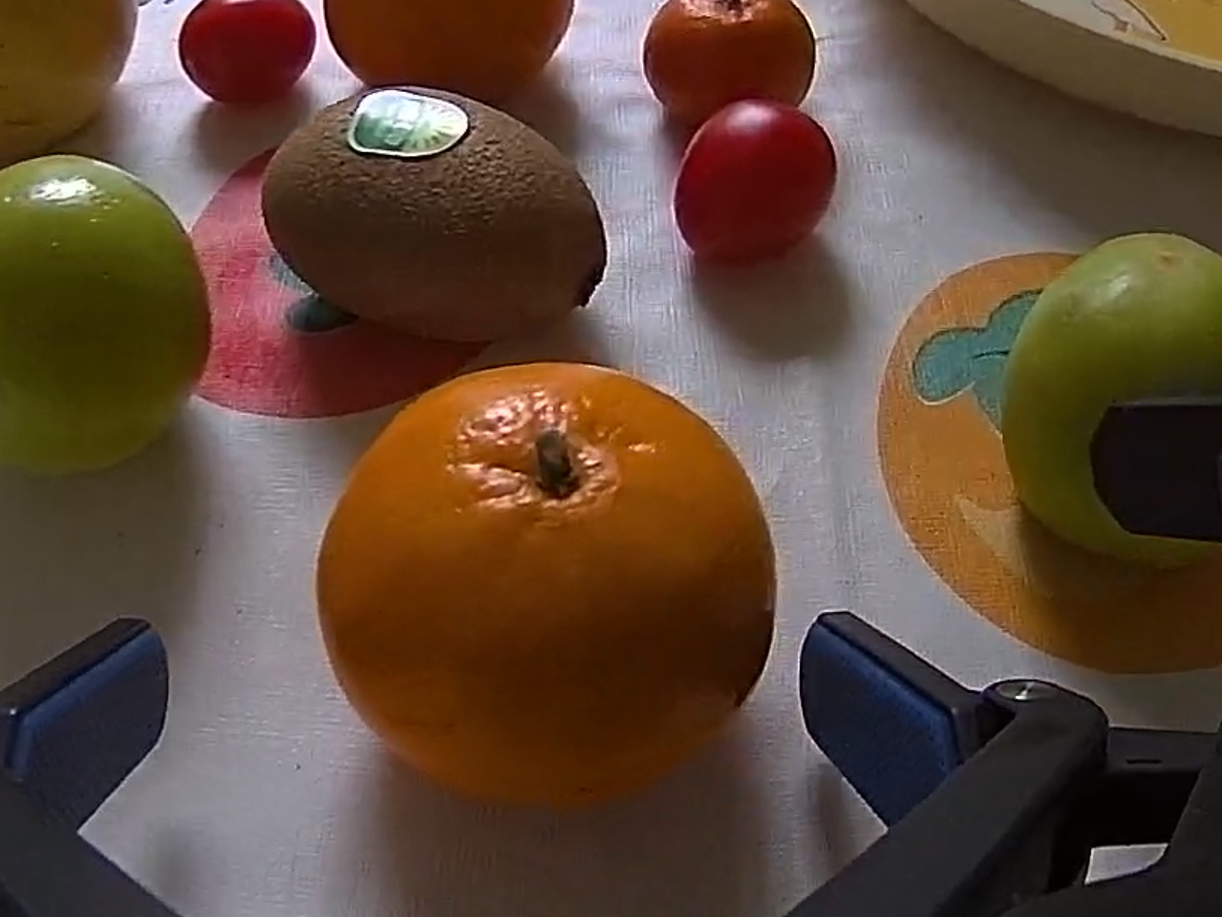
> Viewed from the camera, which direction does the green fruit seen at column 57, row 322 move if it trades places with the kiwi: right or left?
Right
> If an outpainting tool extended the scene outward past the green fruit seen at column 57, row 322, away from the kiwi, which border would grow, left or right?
Left
